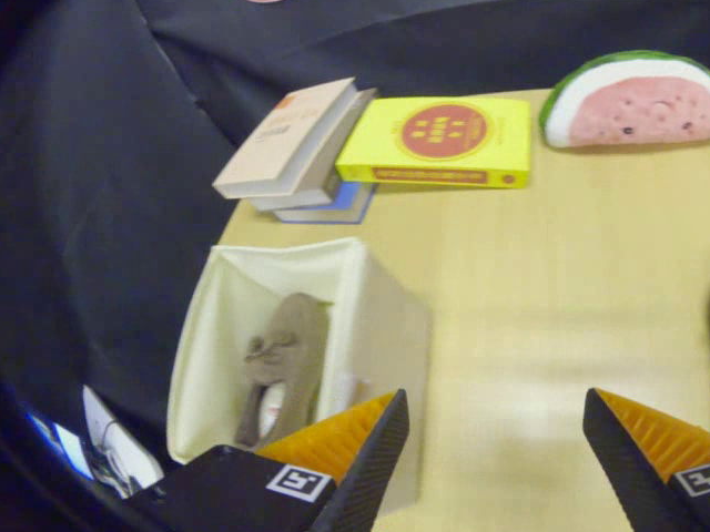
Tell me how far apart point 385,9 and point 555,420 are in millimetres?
815

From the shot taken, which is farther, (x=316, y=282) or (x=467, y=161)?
(x=467, y=161)

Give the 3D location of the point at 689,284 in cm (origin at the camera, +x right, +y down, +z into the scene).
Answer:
(33.7, 3.1, 25.0)

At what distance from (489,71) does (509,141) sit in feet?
1.062

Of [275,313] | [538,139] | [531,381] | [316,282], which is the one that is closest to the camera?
[531,381]

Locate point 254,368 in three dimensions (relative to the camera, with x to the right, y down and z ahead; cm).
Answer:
(-11.8, 12.2, 36.2)

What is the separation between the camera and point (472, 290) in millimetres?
372

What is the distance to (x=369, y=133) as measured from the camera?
502mm

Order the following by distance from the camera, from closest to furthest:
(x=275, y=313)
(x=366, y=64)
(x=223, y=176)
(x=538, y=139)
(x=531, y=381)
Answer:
(x=531, y=381), (x=275, y=313), (x=538, y=139), (x=223, y=176), (x=366, y=64)

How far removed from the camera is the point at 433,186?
48.7 centimetres

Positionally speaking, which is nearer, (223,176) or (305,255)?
(305,255)

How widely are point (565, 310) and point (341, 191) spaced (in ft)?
1.180

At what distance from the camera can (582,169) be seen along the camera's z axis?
38.9 centimetres

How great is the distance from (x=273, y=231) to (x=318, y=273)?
0.937 ft

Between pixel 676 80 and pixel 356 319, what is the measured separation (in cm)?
49.3

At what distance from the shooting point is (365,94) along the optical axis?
0.588m

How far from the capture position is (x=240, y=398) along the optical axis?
37.0cm

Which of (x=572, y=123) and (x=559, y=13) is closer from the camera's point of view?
(x=572, y=123)

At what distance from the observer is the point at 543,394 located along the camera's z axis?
276 millimetres

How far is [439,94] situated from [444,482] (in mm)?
789

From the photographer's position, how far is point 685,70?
0.239 meters

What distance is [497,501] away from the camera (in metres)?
0.240

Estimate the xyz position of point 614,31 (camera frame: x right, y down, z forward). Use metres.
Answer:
(0.426, -0.522, 0.396)
